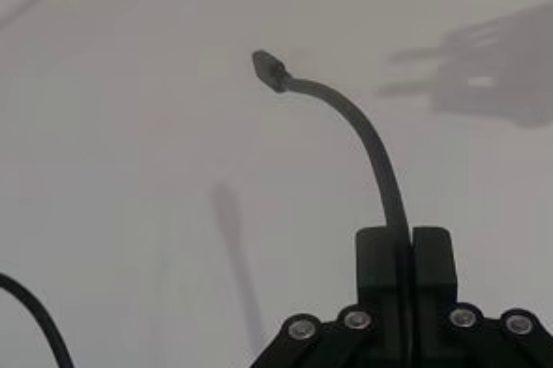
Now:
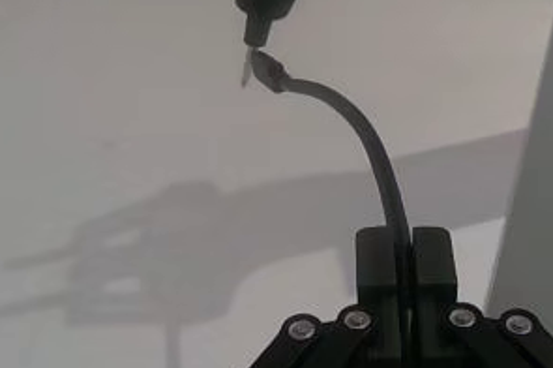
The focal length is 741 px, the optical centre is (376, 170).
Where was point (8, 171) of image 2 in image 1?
[207, 81]
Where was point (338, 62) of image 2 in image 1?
out of view
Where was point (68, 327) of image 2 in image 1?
[265, 230]
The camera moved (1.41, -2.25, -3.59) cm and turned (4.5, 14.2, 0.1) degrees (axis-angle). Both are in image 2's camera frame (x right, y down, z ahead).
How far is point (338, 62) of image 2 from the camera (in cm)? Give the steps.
Same point in image 1: out of view, so can't triangulate
Estimated depth ≈ 55.8 cm
